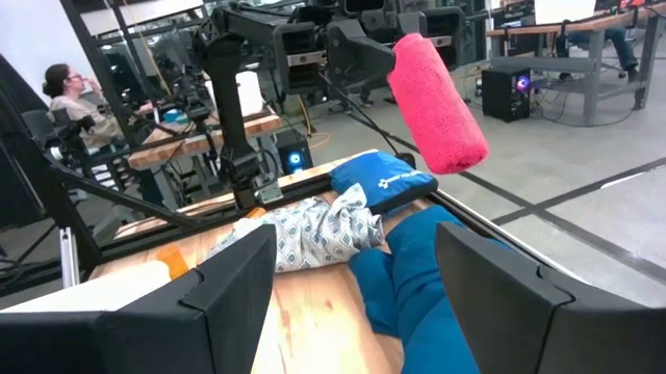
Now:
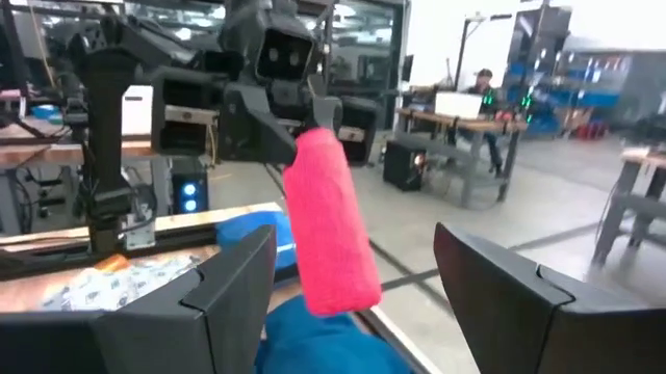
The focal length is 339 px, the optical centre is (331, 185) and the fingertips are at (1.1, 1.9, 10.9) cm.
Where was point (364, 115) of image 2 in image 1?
[448, 20]
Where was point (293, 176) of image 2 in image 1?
[396, 75]
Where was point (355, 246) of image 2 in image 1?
[458, 112]
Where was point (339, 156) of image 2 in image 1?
[432, 49]
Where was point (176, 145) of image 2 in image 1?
[300, 86]
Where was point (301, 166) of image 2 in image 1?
[401, 65]
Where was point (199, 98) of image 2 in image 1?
[308, 43]
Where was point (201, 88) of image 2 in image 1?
[308, 35]
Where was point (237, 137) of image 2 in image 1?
[344, 66]
